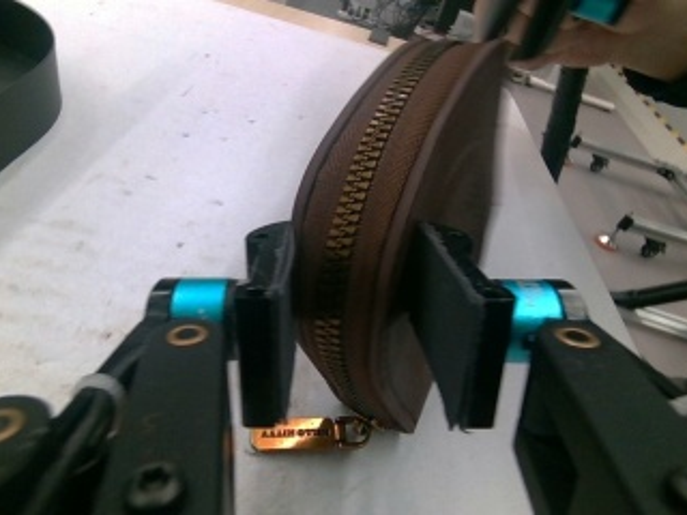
From where the camera stands, is pixel <466, 438> or the brassy-looking zipper at <344, 204> closer?
brassy-looking zipper at <344, 204>
Distance from pixel <20, 177> to the brassy-looking zipper at <344, 204>? Give it in centimetres.
15.8
Pixel <162, 219> from pixel <421, 247>, distance? Give it in centimetres.
12.8
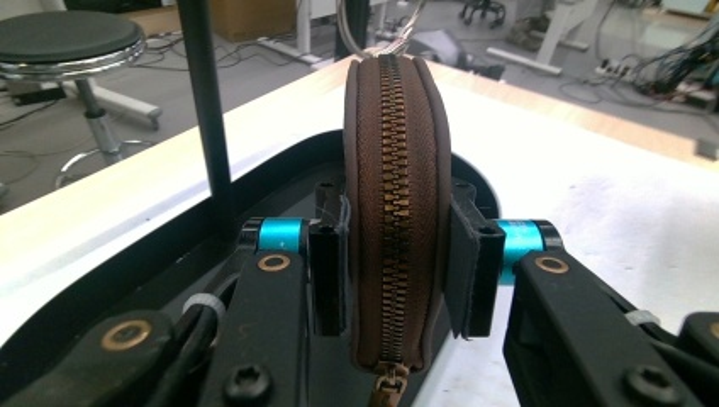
From where the camera stands, is the pouch at <394, 211> or the thin black post at <206, 102> closer?
pouch
Distance from pixel <63, 268> to the pouch at <394, 211>? Give it in centimetres.
22.4
The thin black post at <206, 102> from pixel <589, 126>, distance? Give it in centimetres.
41.4
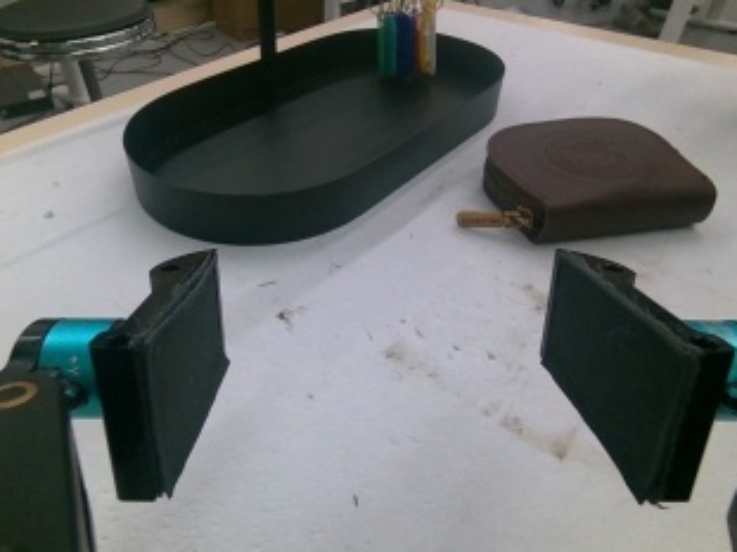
From where the camera stands, is pixel <150, 460> or the white mat at <406, 387> closer?
pixel <150, 460>
Distance from pixel <110, 103> to pixel <681, 467>? Give it in centimetres.
43.7
Pixel <150, 460> from the white mat at <406, 387>, distance? Give it in centimetres.
13.3
